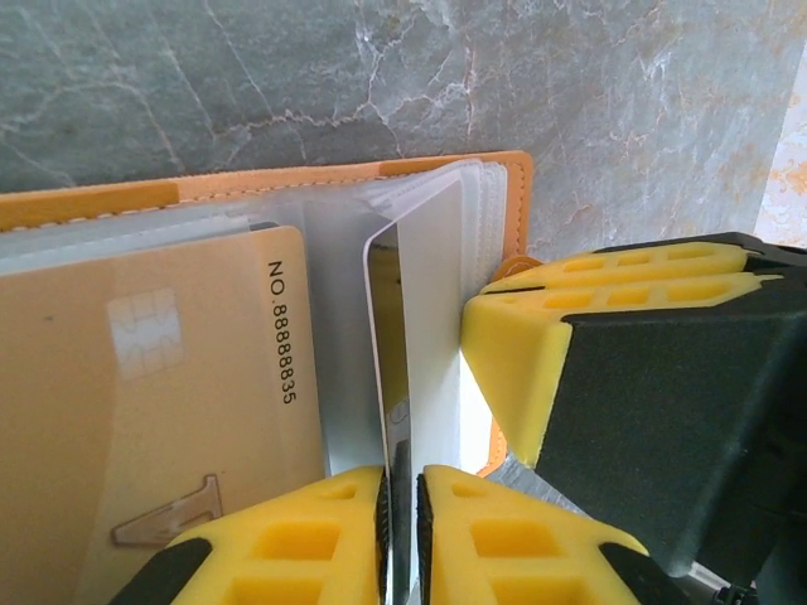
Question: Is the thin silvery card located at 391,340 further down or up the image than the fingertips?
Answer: Up

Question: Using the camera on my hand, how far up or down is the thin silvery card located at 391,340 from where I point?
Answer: Up by 2.9 cm

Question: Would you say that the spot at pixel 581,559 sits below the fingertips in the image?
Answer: Yes

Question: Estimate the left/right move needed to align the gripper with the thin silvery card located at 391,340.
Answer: Left by 0.2 cm

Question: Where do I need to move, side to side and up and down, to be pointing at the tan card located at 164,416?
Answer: Left by 3.4 cm, then up by 2.8 cm

